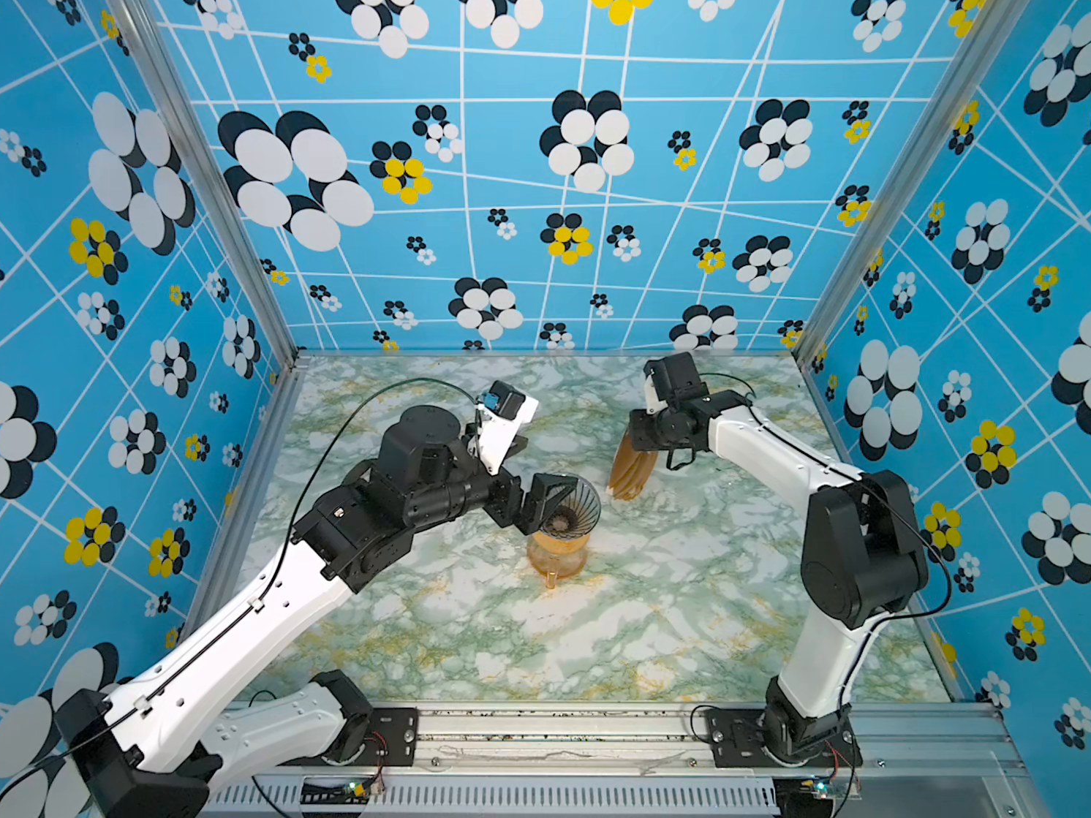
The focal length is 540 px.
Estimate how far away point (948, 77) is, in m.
0.812
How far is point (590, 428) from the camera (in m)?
1.102
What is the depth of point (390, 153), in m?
0.922
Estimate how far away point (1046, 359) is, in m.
0.708
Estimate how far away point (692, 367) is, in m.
0.763
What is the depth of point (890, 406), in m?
0.992
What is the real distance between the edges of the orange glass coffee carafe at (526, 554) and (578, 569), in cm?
9.1
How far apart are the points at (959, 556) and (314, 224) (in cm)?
123.1
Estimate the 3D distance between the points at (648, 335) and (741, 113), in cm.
48.6
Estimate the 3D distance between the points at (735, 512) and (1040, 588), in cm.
39.8
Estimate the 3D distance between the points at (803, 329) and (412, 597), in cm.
101.0
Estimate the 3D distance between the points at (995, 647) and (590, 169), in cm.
94.5
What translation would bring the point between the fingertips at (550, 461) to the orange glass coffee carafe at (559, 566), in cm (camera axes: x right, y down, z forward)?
3.3, 20.4, 25.1
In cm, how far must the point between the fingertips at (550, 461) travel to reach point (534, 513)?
10.4
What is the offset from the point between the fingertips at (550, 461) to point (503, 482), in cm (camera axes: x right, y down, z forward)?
-5.5, 1.2, -9.1
